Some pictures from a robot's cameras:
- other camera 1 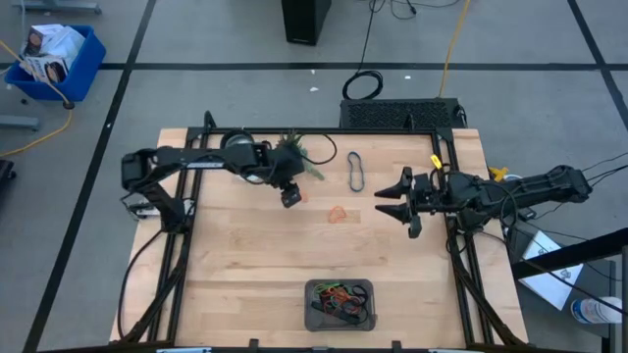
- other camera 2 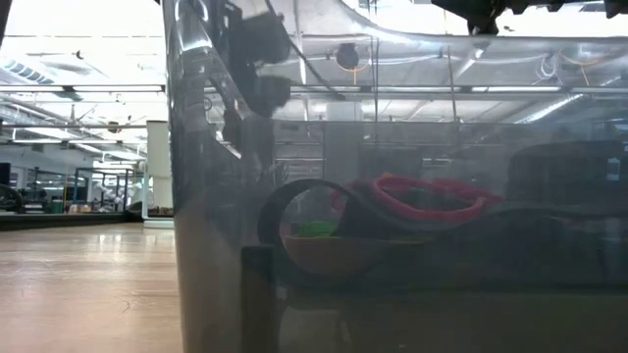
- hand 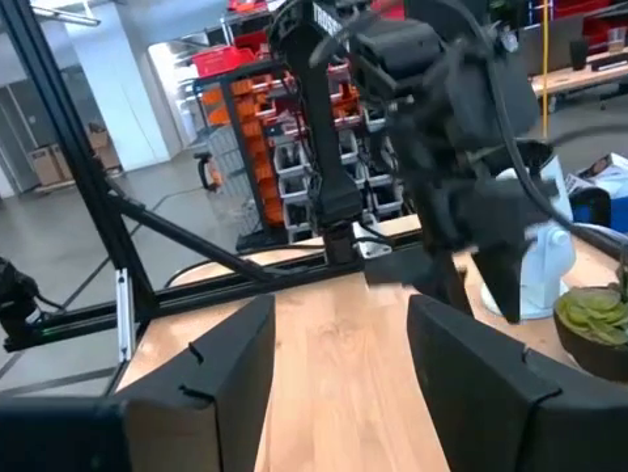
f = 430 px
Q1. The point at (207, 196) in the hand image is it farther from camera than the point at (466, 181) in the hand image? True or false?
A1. True.

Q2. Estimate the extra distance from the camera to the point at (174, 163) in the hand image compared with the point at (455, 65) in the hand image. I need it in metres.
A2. Something like 5.38 m.

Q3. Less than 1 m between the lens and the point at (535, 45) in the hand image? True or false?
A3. False.

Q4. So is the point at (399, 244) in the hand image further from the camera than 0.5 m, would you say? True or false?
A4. True.

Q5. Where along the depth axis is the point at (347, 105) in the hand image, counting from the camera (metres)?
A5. Its depth is about 2.19 m.

